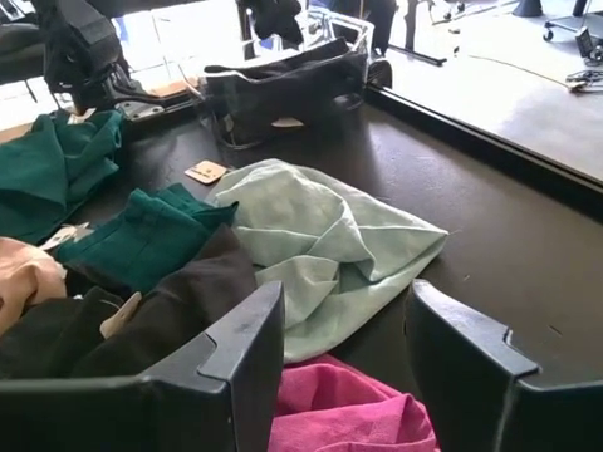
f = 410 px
(1) Depth to the spot at pixel (594, 116), please. [centimetres]
Solution: 213.0
(2) Depth to the spot at pixel (57, 47), please. [centimetres]
Solution: 49.9
(3) Depth to the spot at pixel (421, 54), please. [centimetres]
Solution: 296.2
(4) Depth to the spot at pixel (30, 295), please. [centimetres]
Solution: 31.0
